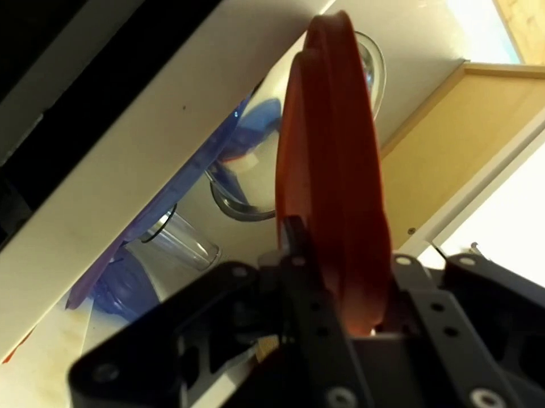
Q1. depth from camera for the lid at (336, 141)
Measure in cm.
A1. 13.1 centimetres.

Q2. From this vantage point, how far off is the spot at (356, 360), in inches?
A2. 3.2 inches.

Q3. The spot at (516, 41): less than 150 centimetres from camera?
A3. Yes.

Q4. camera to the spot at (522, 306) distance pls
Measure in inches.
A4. 4.4 inches.

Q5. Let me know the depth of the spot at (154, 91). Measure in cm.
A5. 20.5 centimetres.

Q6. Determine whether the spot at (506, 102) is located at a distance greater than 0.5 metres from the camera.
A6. Yes.

